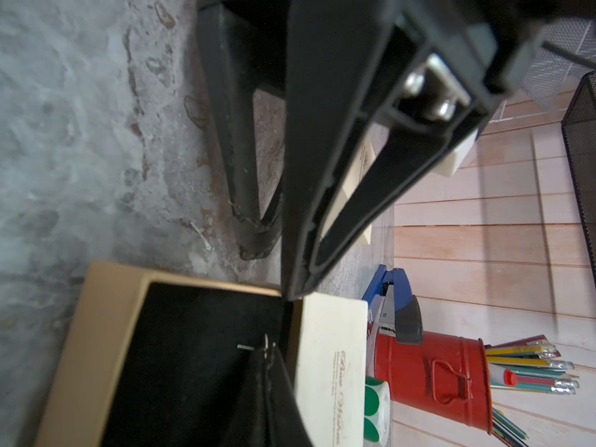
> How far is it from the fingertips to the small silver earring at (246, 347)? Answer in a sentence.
From the end effector fingertips to the small silver earring at (246, 347) it is 12mm.
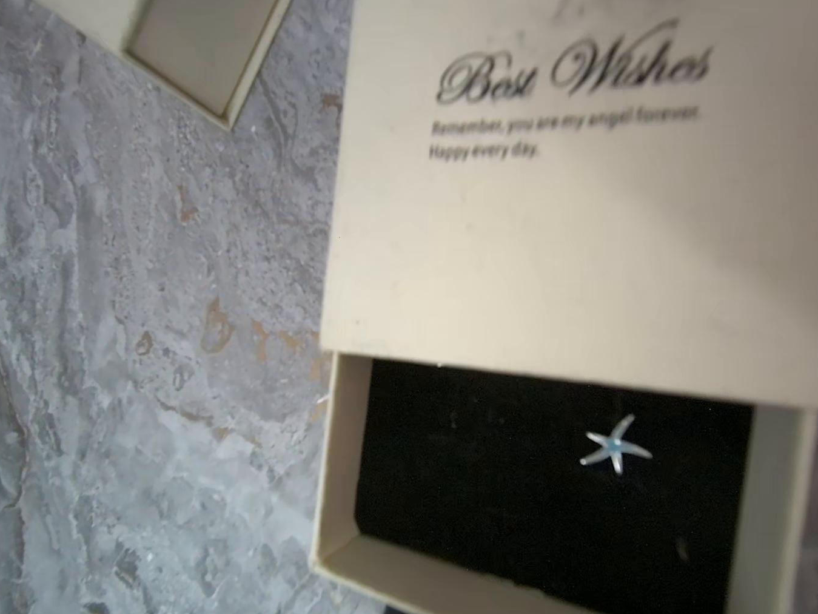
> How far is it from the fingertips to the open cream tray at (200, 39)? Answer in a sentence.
From the end effector fingertips to the open cream tray at (200, 39) it is 149mm.
